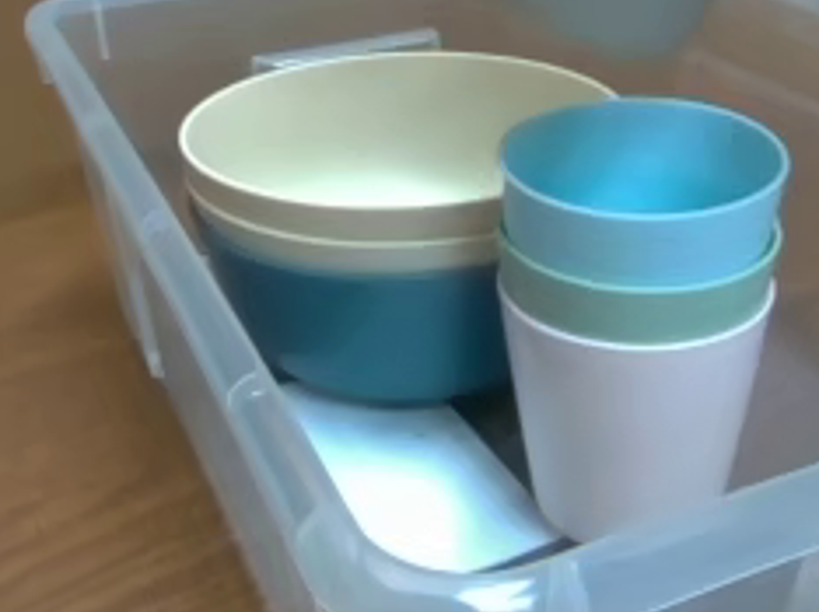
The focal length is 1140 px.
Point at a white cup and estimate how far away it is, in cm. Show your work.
Pixel: (635, 410)
Opposite edges: (522, 418), (743, 412)
Size in pixels = √((743 − 522)² + (418 − 412)²) = 221 px
Real size ≈ 6.1 cm
Depth = focal length × real size / size in pixels = 1140 × 6.1 / 221 = 31.5 cm
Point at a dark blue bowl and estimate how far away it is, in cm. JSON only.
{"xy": [379, 337], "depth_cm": 38.3}
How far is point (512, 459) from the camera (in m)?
0.397
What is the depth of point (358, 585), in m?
0.171
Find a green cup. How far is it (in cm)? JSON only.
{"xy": [621, 316], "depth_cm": 29.2}
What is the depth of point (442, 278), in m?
0.366
